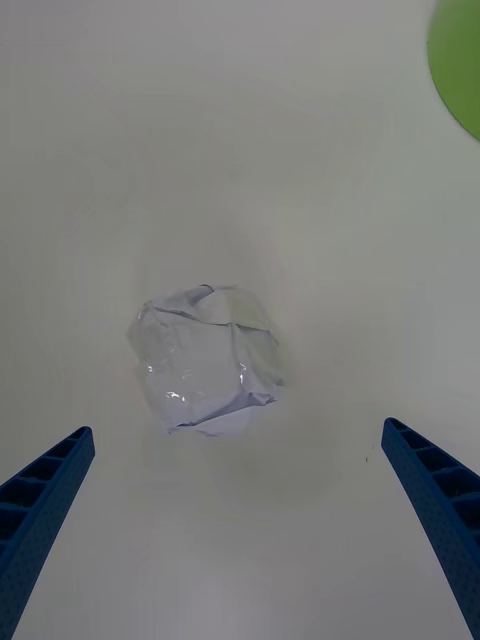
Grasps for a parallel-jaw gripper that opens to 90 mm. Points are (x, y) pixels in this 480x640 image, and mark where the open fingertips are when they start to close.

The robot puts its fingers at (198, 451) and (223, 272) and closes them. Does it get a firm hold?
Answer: Yes

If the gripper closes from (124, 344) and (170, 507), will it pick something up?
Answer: No

